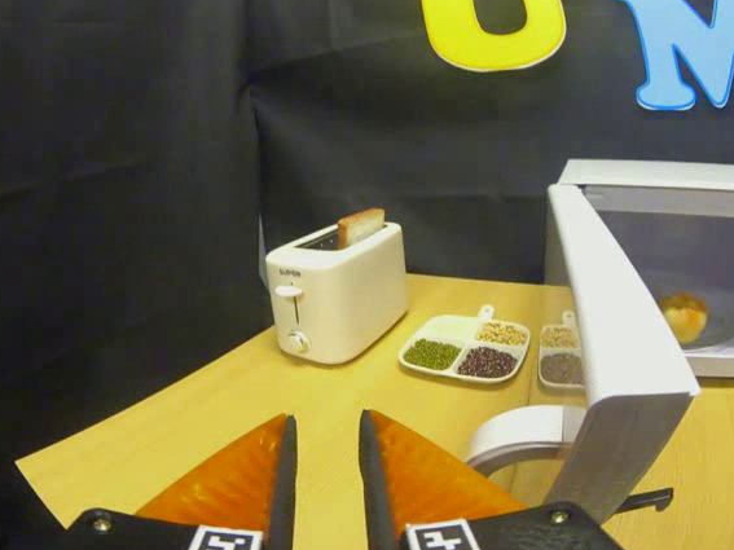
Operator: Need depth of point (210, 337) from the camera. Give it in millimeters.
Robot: 872 mm
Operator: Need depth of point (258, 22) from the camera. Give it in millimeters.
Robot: 810 mm
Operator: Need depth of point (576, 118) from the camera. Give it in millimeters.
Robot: 634 mm
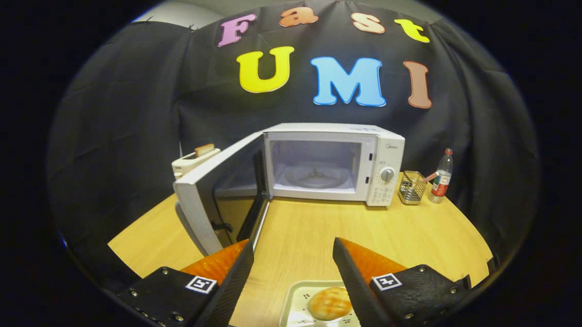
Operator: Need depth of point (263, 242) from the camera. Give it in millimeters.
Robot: 341 mm
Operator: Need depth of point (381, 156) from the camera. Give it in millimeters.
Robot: 379 mm
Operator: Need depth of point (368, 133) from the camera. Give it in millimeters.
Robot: 397 mm
